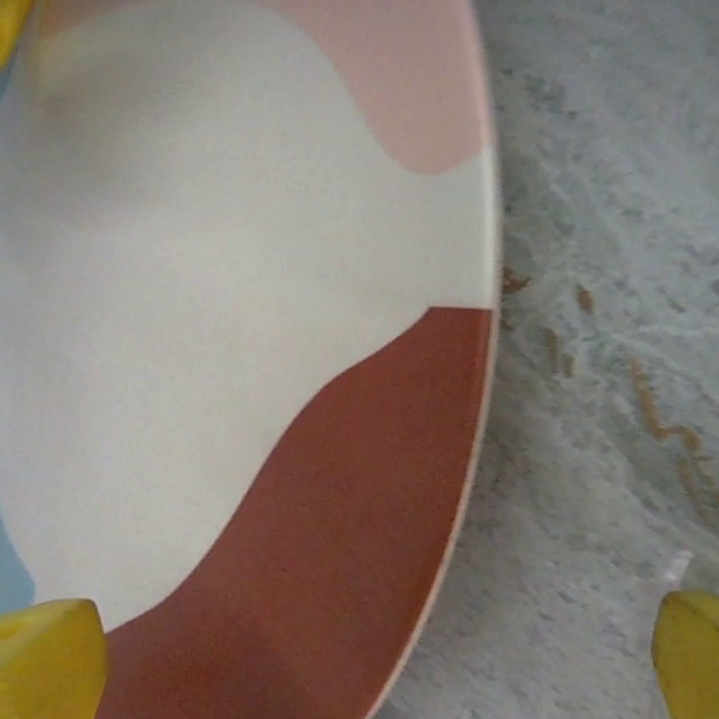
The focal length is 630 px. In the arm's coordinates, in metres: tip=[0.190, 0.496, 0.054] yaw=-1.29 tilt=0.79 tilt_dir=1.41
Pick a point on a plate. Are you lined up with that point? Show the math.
Plate: at (222, 265)
Spot straight below the gripper: (495, 561)
Gap right in the image ≈ -0.068 m
Gap up in the image ≈ 0.057 m
Image right, in the arm's axes = (cos(yaw), sin(yaw)) = (cos(-1.29), sin(-1.29)) = (0.277, -0.961)
Image up, in the arm's axes = (-sin(yaw), cos(yaw)) = (0.961, 0.277)
Move = gap right · image right + gap up · image up = -0.068 · (0.277, -0.961) + 0.057 · (0.961, 0.277) = (0.036, 0.081) m
Goal = tip + move = (0.190, 0.496) + (0.036, 0.081) = (0.226, 0.577) m
Distance to move = √(0.036² + 0.081²) = 0.089 m
Lined up (within 0.02 m)? 0.089 ≥ 0.02, so no
